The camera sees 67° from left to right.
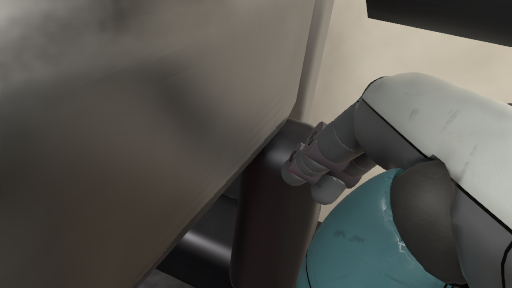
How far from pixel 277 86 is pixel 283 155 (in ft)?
0.268

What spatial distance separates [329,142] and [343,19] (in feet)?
5.187

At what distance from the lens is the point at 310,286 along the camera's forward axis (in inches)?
4.26

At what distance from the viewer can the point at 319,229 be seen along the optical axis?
112 mm

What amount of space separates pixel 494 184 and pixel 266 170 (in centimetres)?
26.1

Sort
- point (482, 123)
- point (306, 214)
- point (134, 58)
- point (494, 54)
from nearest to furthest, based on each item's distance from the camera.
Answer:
1. point (482, 123)
2. point (134, 58)
3. point (306, 214)
4. point (494, 54)

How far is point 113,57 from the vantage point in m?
0.113

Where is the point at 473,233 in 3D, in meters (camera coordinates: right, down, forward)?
(0.043, 0.018, 0.076)

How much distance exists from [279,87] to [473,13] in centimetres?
17.6

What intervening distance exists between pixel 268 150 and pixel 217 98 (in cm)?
15.7

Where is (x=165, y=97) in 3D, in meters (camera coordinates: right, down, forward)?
(-0.033, -0.017, 0.140)

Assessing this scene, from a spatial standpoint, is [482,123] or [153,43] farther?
[153,43]

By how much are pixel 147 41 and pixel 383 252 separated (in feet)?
0.312

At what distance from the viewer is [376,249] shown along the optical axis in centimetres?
9.3

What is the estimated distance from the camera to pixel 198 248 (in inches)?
23.60

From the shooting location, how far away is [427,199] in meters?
0.088

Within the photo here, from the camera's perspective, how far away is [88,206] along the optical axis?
119 millimetres

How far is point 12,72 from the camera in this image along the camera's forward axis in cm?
8.6

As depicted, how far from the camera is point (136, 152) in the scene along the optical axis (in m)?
0.134

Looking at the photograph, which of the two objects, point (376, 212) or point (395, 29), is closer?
point (376, 212)

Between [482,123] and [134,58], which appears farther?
[134,58]

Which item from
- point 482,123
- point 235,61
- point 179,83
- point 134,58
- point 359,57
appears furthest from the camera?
point 359,57

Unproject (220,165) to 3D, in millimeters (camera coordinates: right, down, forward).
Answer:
(-20, 12, 211)
